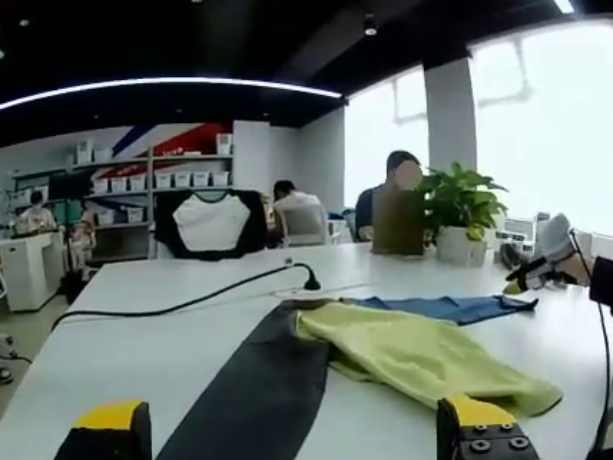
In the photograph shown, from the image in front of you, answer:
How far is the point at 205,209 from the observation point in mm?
1207

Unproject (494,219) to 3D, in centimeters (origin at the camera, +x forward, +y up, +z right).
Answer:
(97.4, 5.9, 70.5)

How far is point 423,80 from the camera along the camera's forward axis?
3.080 metres

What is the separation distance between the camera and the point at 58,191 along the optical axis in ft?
8.876

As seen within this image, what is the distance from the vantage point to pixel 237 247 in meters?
1.202

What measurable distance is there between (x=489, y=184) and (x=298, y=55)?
122.74 inches

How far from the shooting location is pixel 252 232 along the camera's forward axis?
49.25 inches

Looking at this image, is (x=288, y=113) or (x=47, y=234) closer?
(x=47, y=234)

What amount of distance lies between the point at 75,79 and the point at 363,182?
4.358 m

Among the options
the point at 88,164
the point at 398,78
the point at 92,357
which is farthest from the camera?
the point at 88,164

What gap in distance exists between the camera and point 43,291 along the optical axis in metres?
2.310

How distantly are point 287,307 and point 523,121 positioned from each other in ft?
8.982

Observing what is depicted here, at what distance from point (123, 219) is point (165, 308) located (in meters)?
4.709

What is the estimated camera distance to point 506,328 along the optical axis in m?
0.415

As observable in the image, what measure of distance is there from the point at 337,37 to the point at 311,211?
6.421 ft

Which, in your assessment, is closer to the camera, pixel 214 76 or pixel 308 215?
pixel 308 215

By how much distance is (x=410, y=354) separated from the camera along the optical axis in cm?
30.6

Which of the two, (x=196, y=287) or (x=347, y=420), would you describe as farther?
(x=196, y=287)

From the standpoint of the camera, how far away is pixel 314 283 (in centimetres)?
65.8

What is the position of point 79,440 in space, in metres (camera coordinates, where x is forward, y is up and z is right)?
(0.055, -0.062, -0.071)

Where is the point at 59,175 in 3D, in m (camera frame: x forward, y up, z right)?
(2.718, 0.790, -2.971)

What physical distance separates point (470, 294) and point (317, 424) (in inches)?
21.41

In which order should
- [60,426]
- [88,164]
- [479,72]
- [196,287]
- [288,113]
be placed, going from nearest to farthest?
[60,426] → [196,287] → [479,72] → [88,164] → [288,113]
